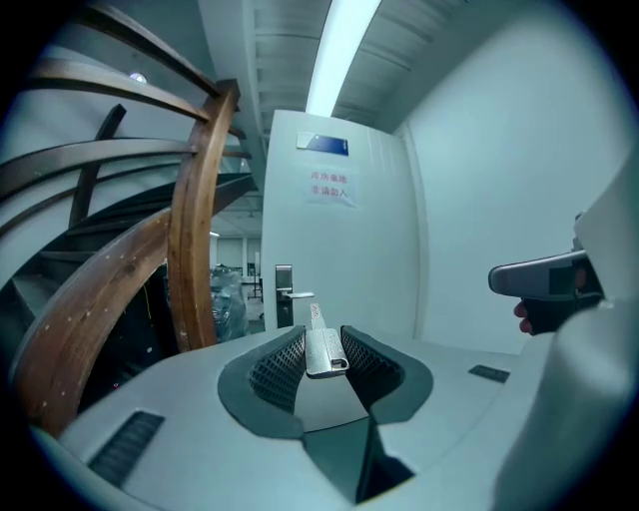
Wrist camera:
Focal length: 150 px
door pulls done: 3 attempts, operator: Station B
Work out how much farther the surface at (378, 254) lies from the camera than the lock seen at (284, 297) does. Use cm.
12.9
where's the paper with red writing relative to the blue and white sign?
The paper is on the door, just below the blue and white sign.
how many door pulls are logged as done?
3 attempts
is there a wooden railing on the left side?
Yes, there is
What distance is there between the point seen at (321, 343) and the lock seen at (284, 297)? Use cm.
55.2
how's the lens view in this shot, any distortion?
Strong fisheye with dark corners
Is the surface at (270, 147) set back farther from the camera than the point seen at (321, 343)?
Yes.
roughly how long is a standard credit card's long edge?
About 8.6 cm
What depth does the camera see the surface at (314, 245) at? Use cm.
65.6
